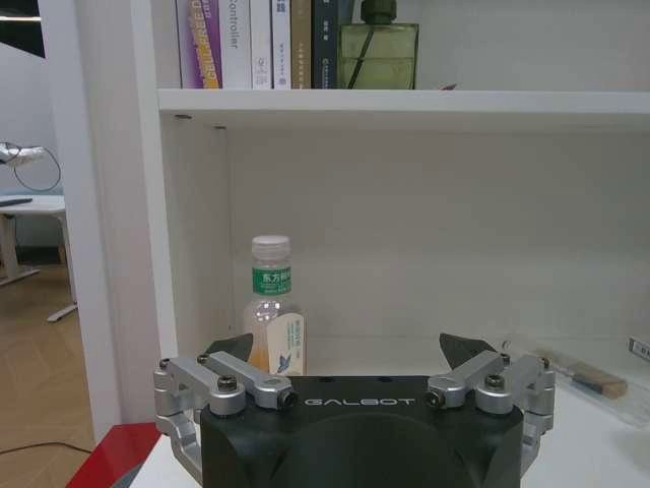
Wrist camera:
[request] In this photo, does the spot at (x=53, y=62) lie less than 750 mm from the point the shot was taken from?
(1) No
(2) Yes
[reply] 2
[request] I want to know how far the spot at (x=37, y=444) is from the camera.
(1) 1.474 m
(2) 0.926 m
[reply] 1
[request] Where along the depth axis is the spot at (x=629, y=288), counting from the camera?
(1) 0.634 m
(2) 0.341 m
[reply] 1
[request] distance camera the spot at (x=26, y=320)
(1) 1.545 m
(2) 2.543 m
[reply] 2
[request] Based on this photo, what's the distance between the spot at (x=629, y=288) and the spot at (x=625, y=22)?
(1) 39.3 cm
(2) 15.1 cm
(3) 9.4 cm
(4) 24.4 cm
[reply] 1
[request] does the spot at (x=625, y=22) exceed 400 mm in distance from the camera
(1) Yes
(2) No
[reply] 1
